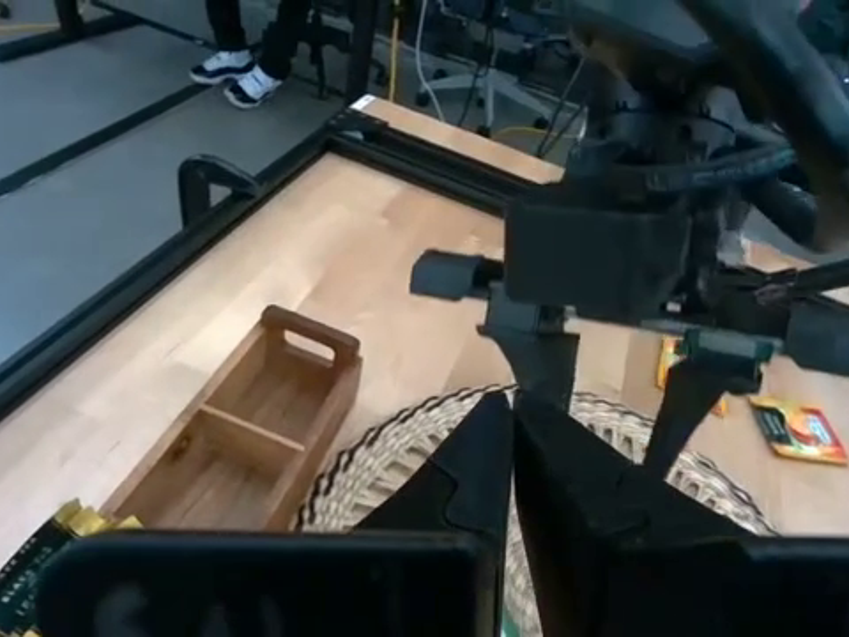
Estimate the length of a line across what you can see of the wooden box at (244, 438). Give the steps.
Actual size ~ 8.7 cm
Opposite edges: (195, 398), (307, 491)
Apparent size = sqrt((307 - 195)**2 + (491 - 398)**2) = 146 px
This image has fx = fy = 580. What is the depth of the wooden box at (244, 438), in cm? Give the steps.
Depth = focal length * actual size / apparent size = 580 * 8.7 / 146 = 34.6 cm
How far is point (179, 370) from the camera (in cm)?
41.2
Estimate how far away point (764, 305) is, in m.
0.197
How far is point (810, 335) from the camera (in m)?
0.183
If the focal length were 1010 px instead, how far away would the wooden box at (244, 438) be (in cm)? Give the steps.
Depth = focal length * actual size / apparent size = 1010 * 8.7 / 146 = 60.2 cm
